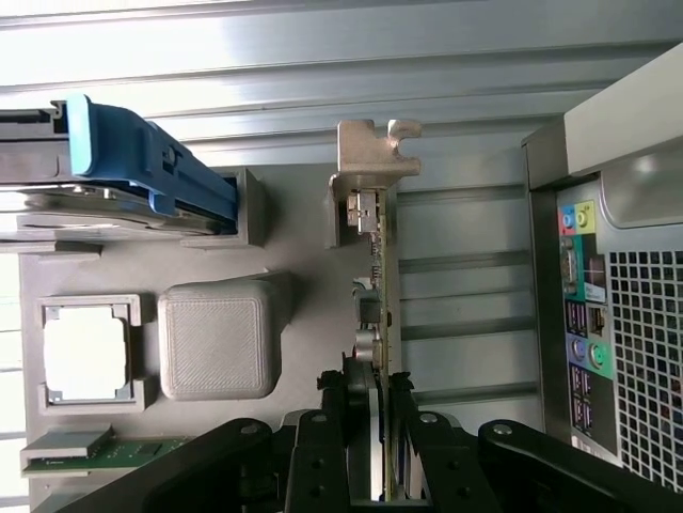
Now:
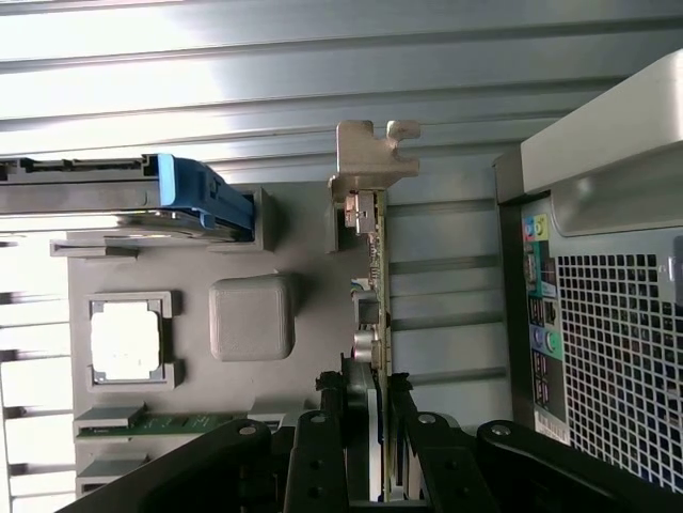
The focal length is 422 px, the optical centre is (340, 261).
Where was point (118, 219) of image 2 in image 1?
[27, 198]
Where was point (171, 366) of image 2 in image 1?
[140, 383]
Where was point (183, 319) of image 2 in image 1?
[154, 326]
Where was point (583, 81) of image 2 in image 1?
[628, 46]
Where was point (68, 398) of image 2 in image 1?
[23, 419]
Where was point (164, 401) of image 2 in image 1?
[134, 424]
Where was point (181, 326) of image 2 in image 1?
[153, 335]
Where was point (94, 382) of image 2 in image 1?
[49, 402]
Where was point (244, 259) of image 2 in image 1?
[227, 255]
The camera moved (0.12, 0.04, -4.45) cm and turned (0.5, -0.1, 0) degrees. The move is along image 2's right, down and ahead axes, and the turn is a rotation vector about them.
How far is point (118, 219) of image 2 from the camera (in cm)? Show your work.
Same point in image 1: (27, 198)
Lens distortion: small
With the camera's turn undone = (27, 198) rotated by (-0.5, 0.1, 0) degrees = (29, 202)
Shift in x = 29 − 118 = -89 px
Pixels from centre = 29 − 340 = -311 px
Depth = (focal length × move right − pixels from centre × move ahead) / shift = (422 × 0.12 − (-311) × (-4.45)) / (-89) = (50.64 − 1383.95) / (-89) = -1333.31 / (-89) = 15.0 cm
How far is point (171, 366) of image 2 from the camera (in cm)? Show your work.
Same point in image 1: (140, 383)
Lens distortion: small
With the camera's turn undone = (140, 383) rotated by (-0.5, 0.1, 0) degrees = (140, 387)
Shift in x = 140 − 171 = -31 px
Pixels from centre = 140 − 340 = -200 px
Depth = (focal length × move right − pixels from centre × move ahead) / shift = (422 × 0.12 − (-200) × (-4.45)) / (-31) = (50.64 − 890) / (-31) = -839.36 / (-31) = 27.1 cm
